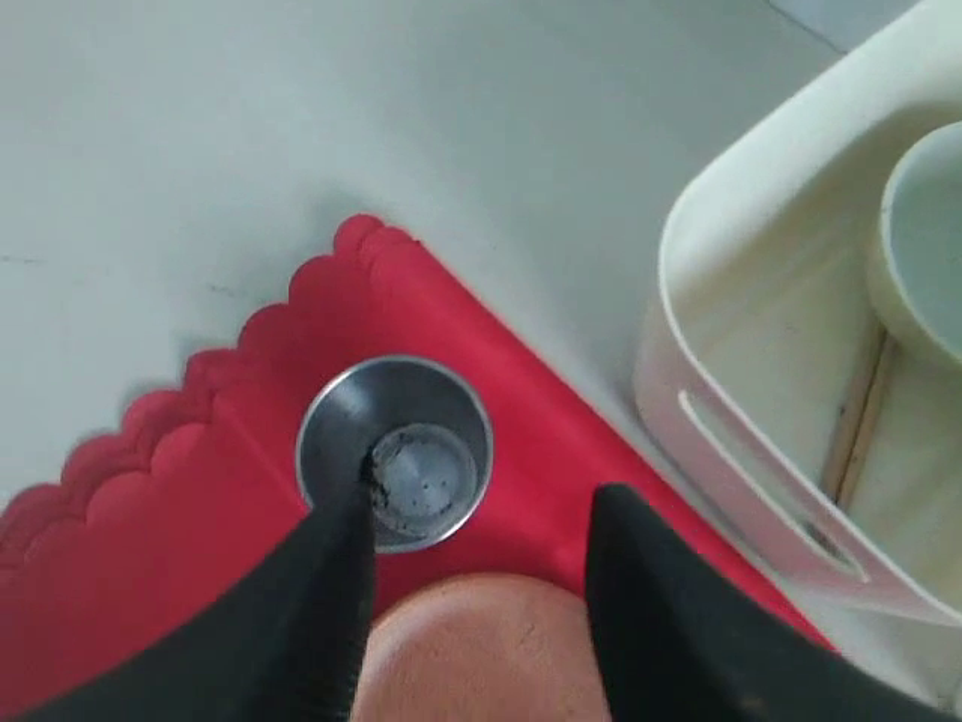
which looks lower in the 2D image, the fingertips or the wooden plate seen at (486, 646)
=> the wooden plate seen at (486, 646)
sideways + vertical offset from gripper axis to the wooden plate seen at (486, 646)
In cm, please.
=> right by 0.4 centimetres, down by 16.8 centimetres
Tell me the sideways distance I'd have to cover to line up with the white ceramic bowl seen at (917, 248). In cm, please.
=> right by 21.9 centimetres
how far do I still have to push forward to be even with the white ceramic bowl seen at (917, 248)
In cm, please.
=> 25.7 centimetres
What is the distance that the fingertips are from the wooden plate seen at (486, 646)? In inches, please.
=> 9.0 inches
